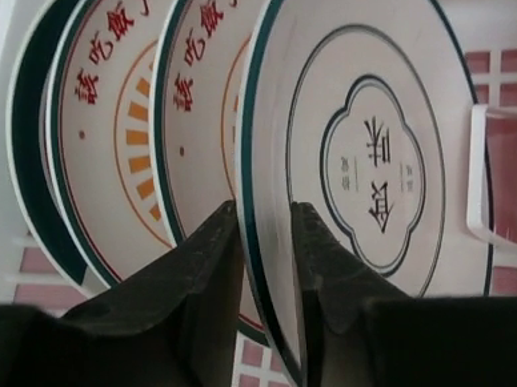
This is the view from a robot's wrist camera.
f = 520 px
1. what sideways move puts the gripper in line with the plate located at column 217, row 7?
left: 1.8 cm
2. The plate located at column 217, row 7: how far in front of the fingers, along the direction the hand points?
approximately 7.9 cm
